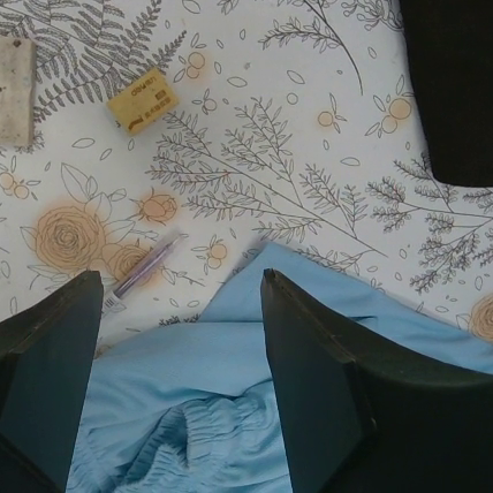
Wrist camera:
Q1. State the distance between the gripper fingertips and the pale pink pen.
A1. 11.5 cm

